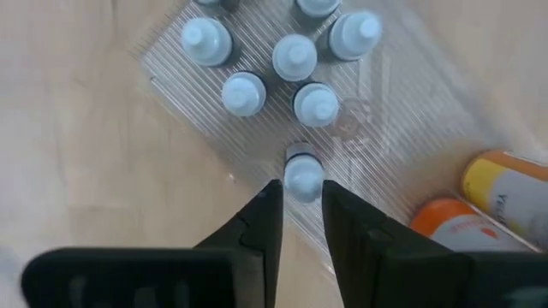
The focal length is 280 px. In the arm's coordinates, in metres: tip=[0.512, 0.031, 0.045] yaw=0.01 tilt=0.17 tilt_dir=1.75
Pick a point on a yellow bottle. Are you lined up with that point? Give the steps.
Yellow bottle: pixel (505, 184)
Spot straight below the gripper: (301, 202)
Error right in the picture ≈ 0.094 m
Error up in the picture ≈ 0.002 m
Picture right, in the arm's axes = (cos(yaw), sin(yaw)) = (cos(0.01), sin(0.01)) = (1.000, 0.010)
Picture up, in the arm's axes = (-sin(yaw), cos(yaw)) = (-0.010, 1.000)
Move = error right × picture right + error up × picture up = 0.094 × (1.000, 0.010) + 0.002 × (-0.010, 1.000) = (0.094, 0.003) m
New position = tip + move = (0.512, 0.031) + (0.094, 0.003) = (0.606, 0.034) m
Length of the move = √(0.094² + 0.003²) = 0.094 m
Lined up (within 0.02 m)? 0.094 ≥ 0.02, so no
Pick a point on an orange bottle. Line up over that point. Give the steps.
Orange bottle: pixel (445, 218)
Spot straight below the gripper: (301, 202)
Error right in the picture ≈ 0.074 m
Error up in the picture ≈ -0.018 m
Picture right, in the arm's axes = (cos(yaw), sin(yaw)) = (cos(0.01), sin(0.01)) = (1.000, 0.010)
Picture up, in the arm's axes = (-sin(yaw), cos(yaw)) = (-0.010, 1.000)
Move = error right × picture right + error up × picture up = 0.074 × (1.000, 0.010) + (-0.018) × (-0.010, 1.000) = (0.074, -0.017) m
New position = tip + move = (0.512, 0.031) + (0.074, -0.017) = (0.586, 0.014) m
Length of the move = √(0.074² + (-0.017)²) = 0.076 m
Already lined up (within 0.02 m)? 0.076 ≥ 0.02, so no
